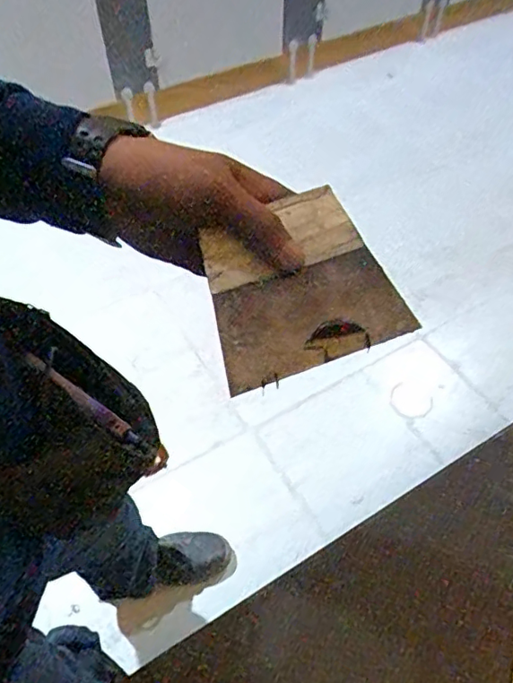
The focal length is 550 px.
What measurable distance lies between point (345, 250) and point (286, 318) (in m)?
0.055

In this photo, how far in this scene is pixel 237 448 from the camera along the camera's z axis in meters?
1.481

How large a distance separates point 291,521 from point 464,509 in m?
0.932

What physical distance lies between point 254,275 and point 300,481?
115.1 cm

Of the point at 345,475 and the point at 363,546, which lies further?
the point at 345,475

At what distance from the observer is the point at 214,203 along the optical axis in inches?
11.78

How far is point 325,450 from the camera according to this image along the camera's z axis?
1.415 meters

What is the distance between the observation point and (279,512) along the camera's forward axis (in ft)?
4.605

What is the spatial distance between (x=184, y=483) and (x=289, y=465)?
319mm

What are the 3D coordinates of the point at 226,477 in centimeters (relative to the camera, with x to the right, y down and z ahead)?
(-8.2, 36.9, 148.8)

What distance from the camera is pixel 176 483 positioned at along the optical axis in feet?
5.024

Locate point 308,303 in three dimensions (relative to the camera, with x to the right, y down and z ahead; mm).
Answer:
(29, -21, 305)

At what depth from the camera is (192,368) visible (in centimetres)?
157.9

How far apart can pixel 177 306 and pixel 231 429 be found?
381 mm

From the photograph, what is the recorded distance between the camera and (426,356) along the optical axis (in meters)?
1.492

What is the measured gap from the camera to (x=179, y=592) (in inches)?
46.64

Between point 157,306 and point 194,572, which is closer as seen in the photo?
point 194,572

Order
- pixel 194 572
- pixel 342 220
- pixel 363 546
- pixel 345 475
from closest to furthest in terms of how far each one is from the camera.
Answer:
pixel 342 220 → pixel 363 546 → pixel 194 572 → pixel 345 475

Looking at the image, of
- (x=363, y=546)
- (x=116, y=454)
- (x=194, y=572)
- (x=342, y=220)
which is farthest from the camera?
(x=194, y=572)

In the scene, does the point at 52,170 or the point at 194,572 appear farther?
the point at 194,572

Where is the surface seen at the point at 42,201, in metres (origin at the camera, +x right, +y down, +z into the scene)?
(-0.136, -0.089, 0.348)

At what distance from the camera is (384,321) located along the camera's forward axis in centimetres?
30.0

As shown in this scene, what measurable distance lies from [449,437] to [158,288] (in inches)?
35.44
